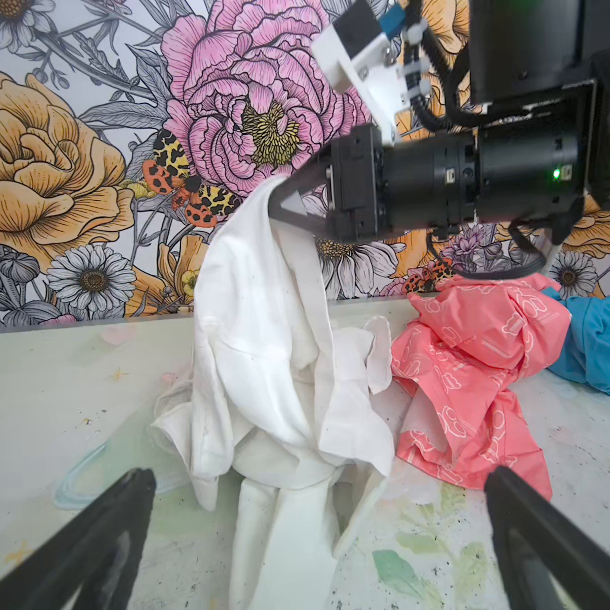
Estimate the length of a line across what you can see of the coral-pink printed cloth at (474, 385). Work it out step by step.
Real size ≈ 27.2 cm
Edges: (464, 486), (486, 281)
Apparent size = √((486 - 464)² + (486 - 281)²) = 206 px
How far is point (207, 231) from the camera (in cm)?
60.5
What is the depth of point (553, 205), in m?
0.196
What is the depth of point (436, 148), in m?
0.209
